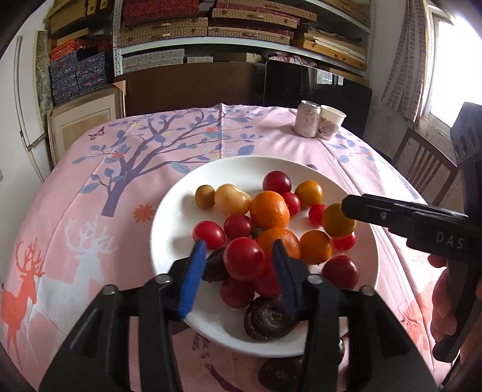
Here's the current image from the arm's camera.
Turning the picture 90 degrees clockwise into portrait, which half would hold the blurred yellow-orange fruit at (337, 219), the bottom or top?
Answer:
bottom
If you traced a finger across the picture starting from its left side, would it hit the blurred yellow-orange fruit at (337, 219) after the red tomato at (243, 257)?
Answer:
yes
